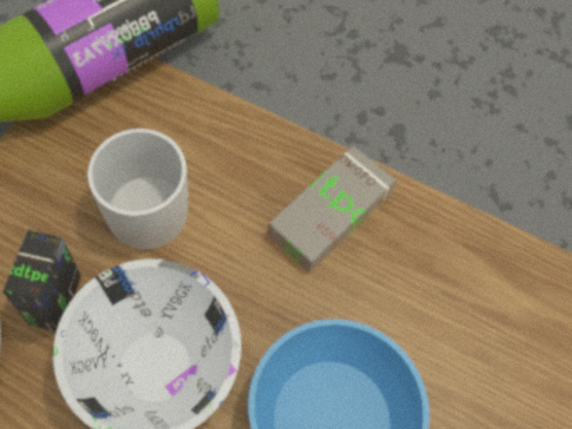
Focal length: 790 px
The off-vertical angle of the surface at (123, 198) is 89°.
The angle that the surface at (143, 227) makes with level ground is 88°.
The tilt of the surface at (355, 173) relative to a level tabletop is 0°.
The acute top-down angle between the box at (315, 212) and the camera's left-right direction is 46°.
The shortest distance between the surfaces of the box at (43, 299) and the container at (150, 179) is 2.6 centimetres.
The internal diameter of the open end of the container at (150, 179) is 4.5 centimetres.
